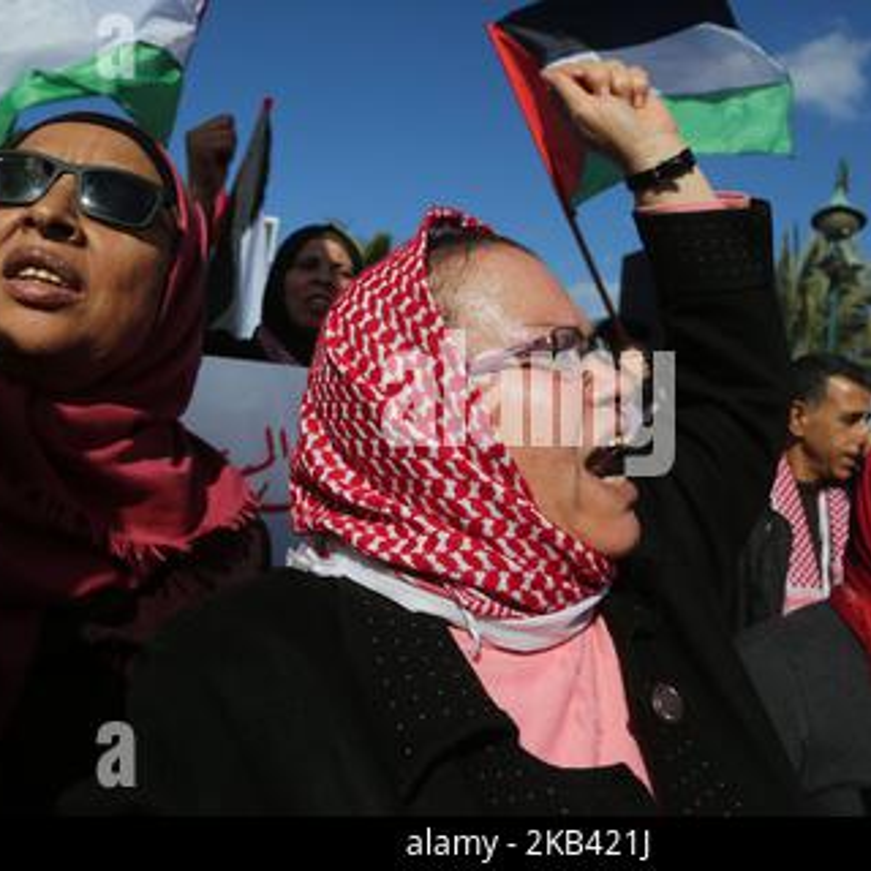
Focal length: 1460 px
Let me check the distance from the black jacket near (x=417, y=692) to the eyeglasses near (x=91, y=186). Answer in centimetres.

49.7 cm

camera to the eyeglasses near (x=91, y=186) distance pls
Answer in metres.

1.150 m

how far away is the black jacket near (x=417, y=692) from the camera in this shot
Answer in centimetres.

94.7 cm

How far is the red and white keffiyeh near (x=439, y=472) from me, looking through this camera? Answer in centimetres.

100.4 cm

